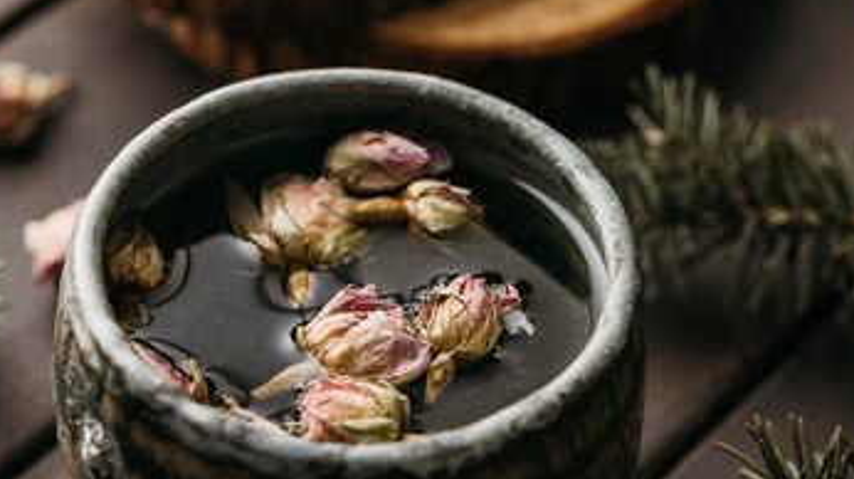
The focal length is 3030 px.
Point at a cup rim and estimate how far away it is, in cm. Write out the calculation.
Location: (331, 453)
Edges: (60, 285), (638, 285)
Span in pixels = 638 - 60 = 578 px
True span ≈ 9.3 cm
Depth = focal length × true span / span in pixels = 3030 × 9.3 / 578 = 48.8 cm
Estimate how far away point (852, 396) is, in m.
0.590
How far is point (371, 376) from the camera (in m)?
0.504
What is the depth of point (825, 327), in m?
0.604
